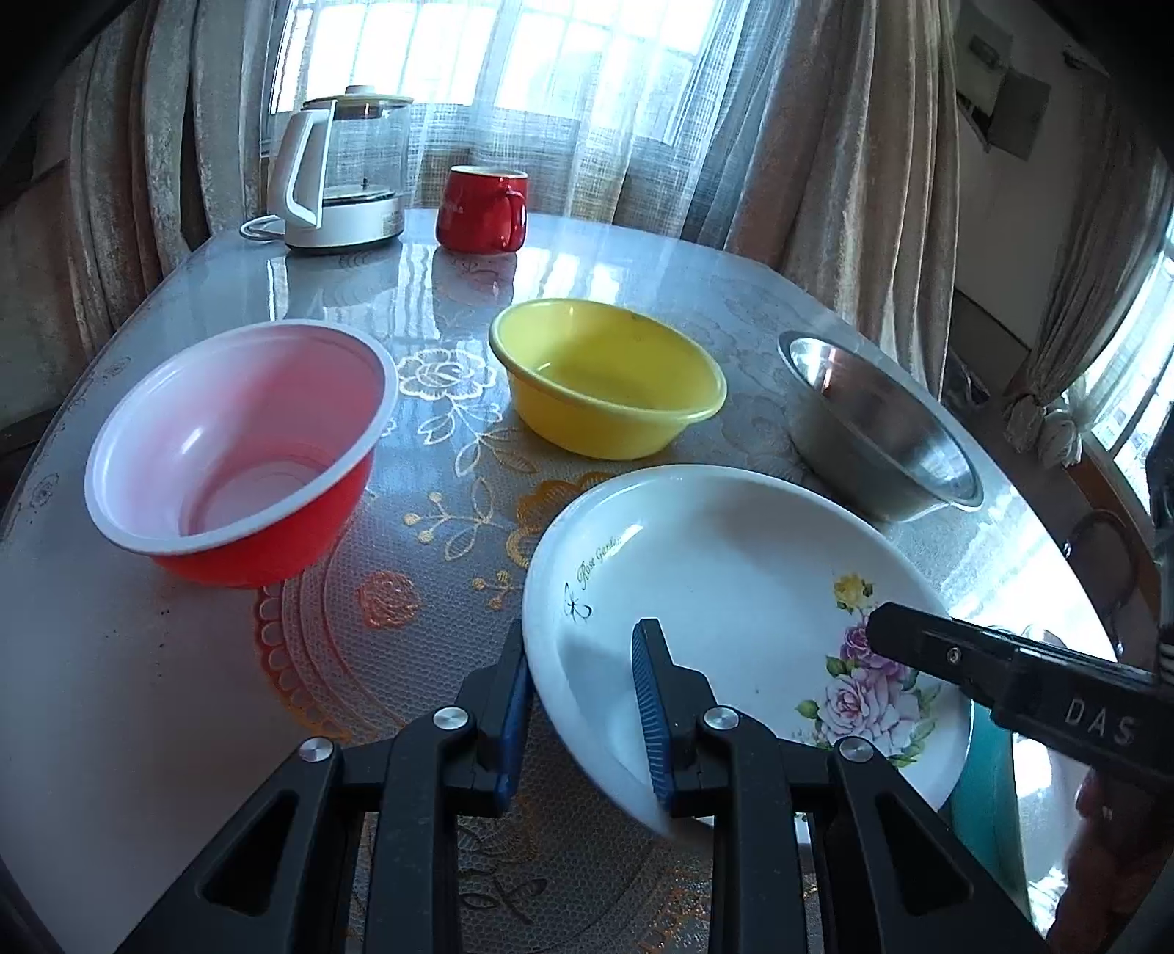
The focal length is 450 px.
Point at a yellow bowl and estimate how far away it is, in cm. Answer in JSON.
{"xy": [606, 382], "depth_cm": 25.1}
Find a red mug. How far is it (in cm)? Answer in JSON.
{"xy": [481, 210], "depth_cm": 34.3}
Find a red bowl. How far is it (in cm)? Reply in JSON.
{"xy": [235, 448], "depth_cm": 14.8}
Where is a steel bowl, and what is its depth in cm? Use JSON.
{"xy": [881, 434], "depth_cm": 28.3}
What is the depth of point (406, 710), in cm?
11.5
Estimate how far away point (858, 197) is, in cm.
66.3
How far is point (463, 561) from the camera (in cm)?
15.6
